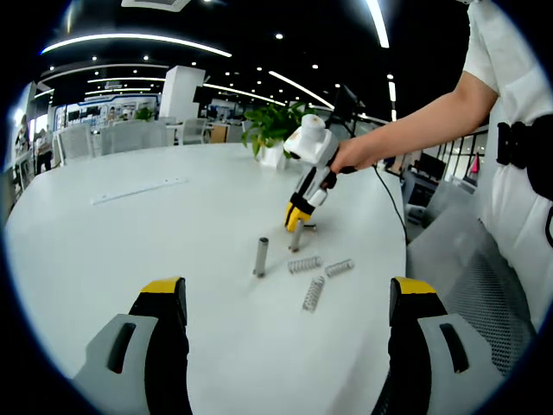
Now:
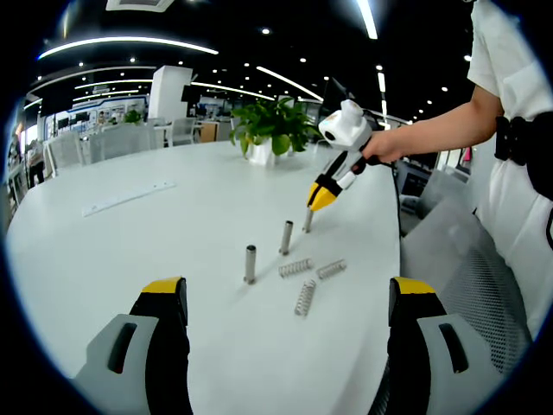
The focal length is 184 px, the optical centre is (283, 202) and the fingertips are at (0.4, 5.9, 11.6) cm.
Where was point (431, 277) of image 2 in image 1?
[436, 280]
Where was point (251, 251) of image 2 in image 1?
[263, 242]
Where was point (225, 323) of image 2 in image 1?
[231, 315]
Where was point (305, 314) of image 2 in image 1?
[313, 308]
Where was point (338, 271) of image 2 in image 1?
[346, 270]
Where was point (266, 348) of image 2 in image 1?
[272, 342]
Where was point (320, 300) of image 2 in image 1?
[328, 297]
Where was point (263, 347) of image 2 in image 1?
[269, 340]
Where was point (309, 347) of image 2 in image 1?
[315, 343]
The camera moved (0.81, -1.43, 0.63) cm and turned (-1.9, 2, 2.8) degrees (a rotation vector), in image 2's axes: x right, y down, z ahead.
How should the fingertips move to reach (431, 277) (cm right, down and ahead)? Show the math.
In image 1: (436, 280)
Lens distortion: too large to triangulate
Depth by eye ~ 21.1 cm
Right of the camera ~ 24.6 cm
Down from the camera ~ 12.6 cm
Offset = (right, down, depth) - fingertips = (24.6, 12.6, 21.1) - (0.4, 5.9, 11.6) = (24.2, 6.7, 9.5) cm
Would the fingertips close on that exact spot? no
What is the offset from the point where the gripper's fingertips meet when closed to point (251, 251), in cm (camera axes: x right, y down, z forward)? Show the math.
In image 1: (263, 242)
Lens distortion: small
Without the rotation = (263, 242) rotated by (1.9, -2, -2.8) degrees = (258, 237)
Disparity in y = 237 - 251 = -14 px
Pixels from centre = 237 - 202 = 35 px
Depth = (focal length * move down - pixels from centre * move ahead) / disparity = (184 * (-1.43) - 35 * 0.63) / (-14) = (-263.12 - 22.05) / (-14) = -285.17 / (-14) = 20.4 cm
Right of the camera ~ -3.8 cm
Down from the camera ~ 5.6 cm
Offset = (right, down, depth) - fingertips = (-3.8, 5.6, 20.4) - (0.4, 5.9, 11.6) = (-4.2, -0.3, 8.8) cm
Would the fingertips close on that exact spot? no
